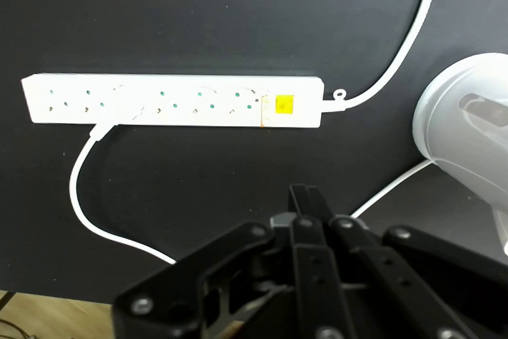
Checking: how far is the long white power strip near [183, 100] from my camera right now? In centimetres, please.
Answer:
38.6 cm
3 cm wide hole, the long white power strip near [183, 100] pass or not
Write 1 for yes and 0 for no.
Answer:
0
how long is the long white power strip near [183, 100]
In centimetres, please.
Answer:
32.5 cm
